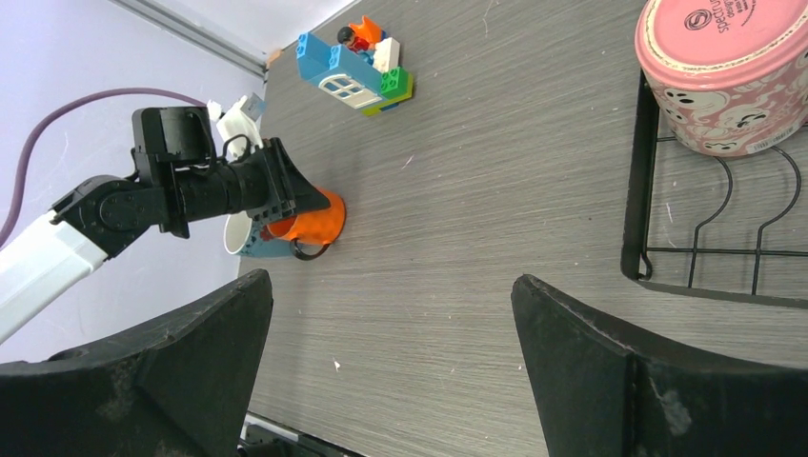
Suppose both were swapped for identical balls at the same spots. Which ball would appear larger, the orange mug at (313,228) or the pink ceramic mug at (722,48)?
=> the pink ceramic mug
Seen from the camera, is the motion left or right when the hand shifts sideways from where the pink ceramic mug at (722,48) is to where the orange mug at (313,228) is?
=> left
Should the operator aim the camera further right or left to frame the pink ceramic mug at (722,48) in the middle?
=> right
